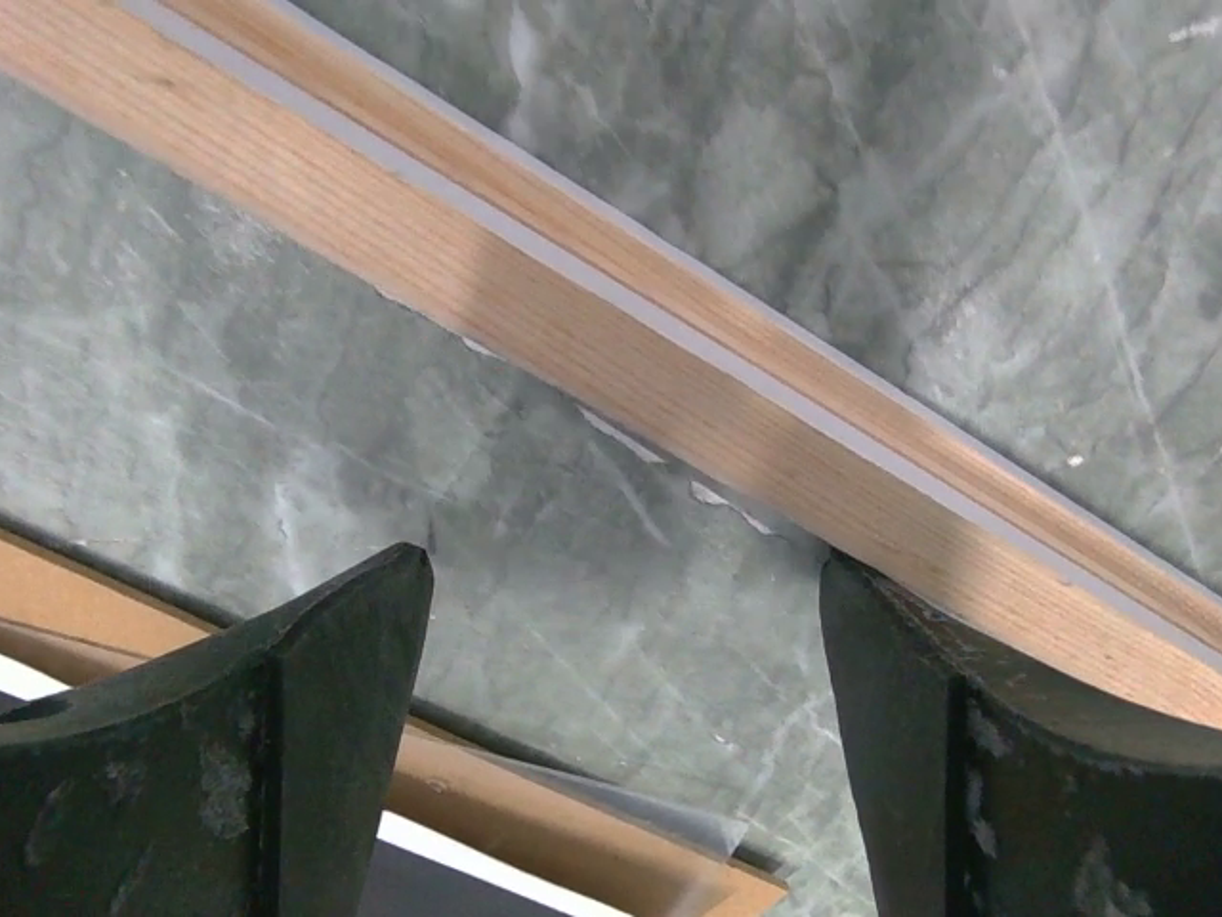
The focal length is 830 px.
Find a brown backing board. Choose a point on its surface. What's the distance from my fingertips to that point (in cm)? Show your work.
Where the fingertips would meet: pixel (620, 561), depth: about 14.9 cm
Brown backing board: pixel (1047, 581), depth: about 14.1 cm
Ahead = object depth - fingertip depth = 14.1 - 14.9 = -0.8 cm
Right of the fingertips: about 7.4 cm
Down from the fingertips: about 0.3 cm
Total distance = sqrt(ahead^2 + right^2 + down^2) = sqrt((-0.8)^2 + 7.4^2 + 0.3^2) = 7.4 cm
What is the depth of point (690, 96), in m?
0.11
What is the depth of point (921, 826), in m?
0.09
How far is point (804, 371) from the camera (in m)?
0.13
